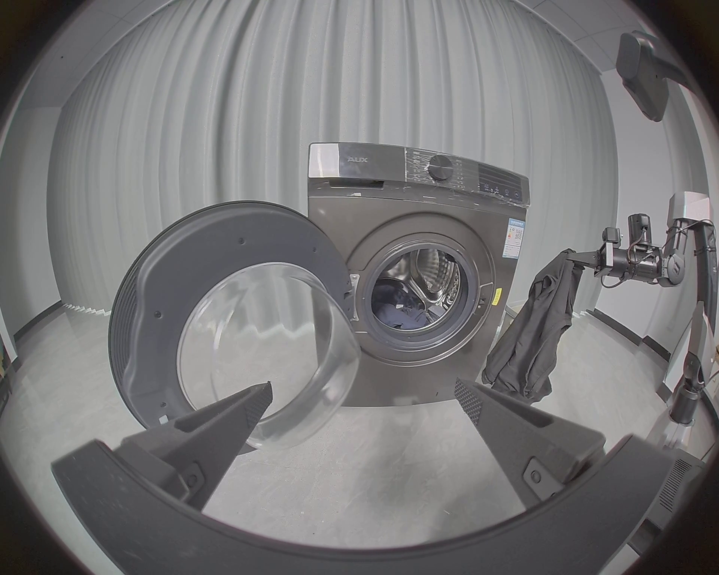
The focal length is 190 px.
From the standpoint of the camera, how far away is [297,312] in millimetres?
323

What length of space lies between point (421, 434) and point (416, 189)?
75.8 centimetres

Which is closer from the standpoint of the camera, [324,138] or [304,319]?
[304,319]

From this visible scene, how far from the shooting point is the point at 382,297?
0.851 metres

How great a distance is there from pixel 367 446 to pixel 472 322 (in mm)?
523

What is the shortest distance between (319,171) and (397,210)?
0.191 m

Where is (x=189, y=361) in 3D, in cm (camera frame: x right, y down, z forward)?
(-20.3, 8.9, 17.9)

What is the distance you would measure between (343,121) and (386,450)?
1347 mm

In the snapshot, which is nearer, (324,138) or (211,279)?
(211,279)

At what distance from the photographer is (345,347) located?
0.364 metres

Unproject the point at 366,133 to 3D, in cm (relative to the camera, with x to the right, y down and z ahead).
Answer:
(3.6, -70.4, 74.8)

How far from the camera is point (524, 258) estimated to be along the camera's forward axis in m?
1.073

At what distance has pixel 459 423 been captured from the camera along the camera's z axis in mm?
588

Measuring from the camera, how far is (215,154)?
2.319 ft

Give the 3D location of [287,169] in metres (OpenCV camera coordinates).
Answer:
(-0.342, -0.566, 0.820)

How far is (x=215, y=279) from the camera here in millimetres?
199

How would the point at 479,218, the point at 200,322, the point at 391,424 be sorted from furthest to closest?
the point at 391,424 → the point at 479,218 → the point at 200,322

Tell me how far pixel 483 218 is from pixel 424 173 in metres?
0.190

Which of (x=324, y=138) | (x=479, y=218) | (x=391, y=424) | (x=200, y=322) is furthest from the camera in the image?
(x=324, y=138)

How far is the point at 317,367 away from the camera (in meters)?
0.410

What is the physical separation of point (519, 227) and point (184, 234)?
69.7 centimetres

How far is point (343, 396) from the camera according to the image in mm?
330

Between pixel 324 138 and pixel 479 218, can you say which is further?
pixel 324 138
